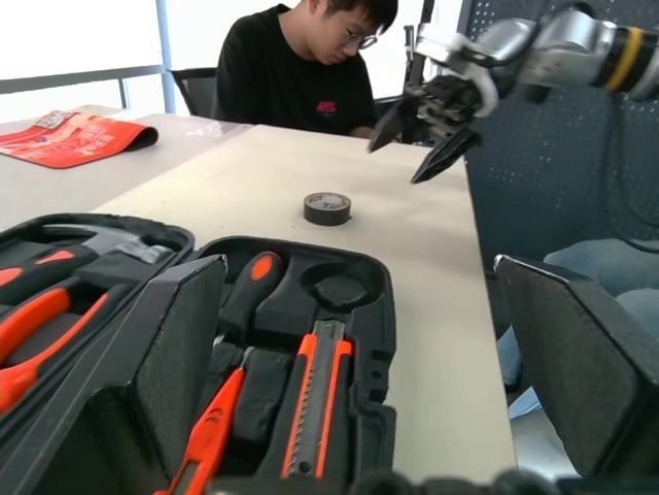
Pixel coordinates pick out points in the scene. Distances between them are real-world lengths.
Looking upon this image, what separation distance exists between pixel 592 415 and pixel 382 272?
22.2 centimetres

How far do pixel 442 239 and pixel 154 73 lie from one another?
4.291ft

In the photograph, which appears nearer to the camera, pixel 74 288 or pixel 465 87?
pixel 74 288

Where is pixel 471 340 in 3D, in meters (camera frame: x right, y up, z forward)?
(0.097, -0.062, 0.278)

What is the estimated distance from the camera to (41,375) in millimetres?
190

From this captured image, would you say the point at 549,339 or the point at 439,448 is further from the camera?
the point at 439,448

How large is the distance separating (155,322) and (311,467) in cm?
13.3

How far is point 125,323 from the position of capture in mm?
67

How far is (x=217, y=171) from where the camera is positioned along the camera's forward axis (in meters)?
0.544

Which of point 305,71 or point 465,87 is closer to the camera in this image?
point 465,87

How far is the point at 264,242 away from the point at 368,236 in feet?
0.412

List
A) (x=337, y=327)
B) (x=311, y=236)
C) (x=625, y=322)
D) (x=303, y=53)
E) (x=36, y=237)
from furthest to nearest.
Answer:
(x=303, y=53)
(x=311, y=236)
(x=36, y=237)
(x=337, y=327)
(x=625, y=322)

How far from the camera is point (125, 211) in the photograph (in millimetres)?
413

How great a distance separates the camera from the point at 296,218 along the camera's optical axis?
43.3 centimetres

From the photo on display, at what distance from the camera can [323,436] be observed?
183 mm

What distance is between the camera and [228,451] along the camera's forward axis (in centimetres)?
18.0

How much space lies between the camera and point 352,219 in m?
0.442

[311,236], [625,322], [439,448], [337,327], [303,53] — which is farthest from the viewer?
[303,53]

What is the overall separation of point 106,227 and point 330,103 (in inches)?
29.96

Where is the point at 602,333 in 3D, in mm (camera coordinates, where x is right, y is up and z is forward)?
(44, -13, 65)

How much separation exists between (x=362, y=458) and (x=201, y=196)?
370 millimetres

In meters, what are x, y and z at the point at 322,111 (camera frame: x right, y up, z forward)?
(-0.015, 0.335, 0.985)

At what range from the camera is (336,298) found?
0.915 ft
